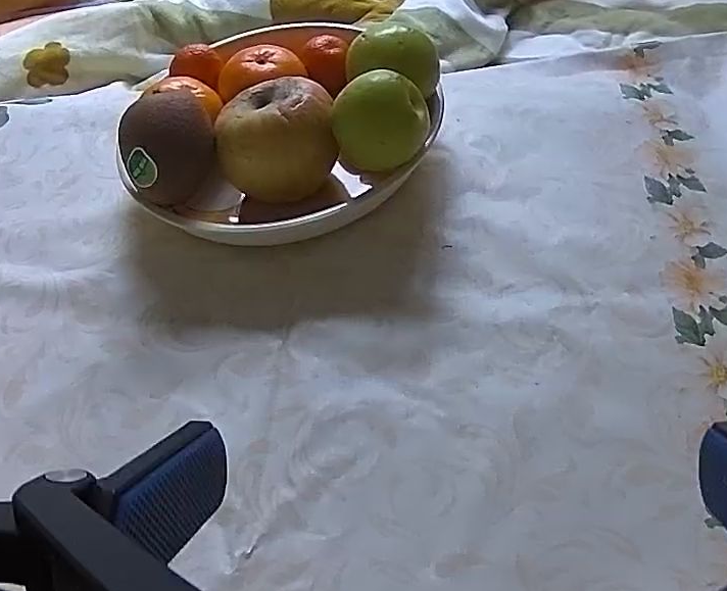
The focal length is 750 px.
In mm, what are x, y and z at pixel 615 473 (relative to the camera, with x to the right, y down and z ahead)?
(106, 77, 308)

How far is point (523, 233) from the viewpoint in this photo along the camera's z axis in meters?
0.401

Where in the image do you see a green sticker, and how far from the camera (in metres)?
[142,168], 0.380 metres

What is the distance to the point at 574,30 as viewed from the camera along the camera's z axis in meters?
0.849

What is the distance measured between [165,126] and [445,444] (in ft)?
0.694

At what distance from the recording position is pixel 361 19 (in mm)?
819

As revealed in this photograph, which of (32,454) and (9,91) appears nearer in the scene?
(32,454)

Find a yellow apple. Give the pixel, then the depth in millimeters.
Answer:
(276,136), 381 millimeters

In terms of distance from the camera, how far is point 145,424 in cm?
35.2

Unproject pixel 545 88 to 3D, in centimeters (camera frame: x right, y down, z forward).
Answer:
(11.9, -13.6, 47.8)

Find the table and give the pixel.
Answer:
(498, 338)

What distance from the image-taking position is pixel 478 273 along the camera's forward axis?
0.386 meters

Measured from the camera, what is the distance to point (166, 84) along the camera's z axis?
0.436 meters

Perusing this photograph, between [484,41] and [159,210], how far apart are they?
520mm

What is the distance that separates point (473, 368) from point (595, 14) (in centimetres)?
67.5

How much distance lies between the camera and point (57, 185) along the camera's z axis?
471 millimetres

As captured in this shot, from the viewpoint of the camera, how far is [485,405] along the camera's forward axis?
33.9 cm

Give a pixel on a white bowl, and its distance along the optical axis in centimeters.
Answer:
[284,233], 37.8 centimeters

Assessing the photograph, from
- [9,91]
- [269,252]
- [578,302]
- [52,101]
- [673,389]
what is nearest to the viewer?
[673,389]

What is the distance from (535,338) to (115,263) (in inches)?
9.26
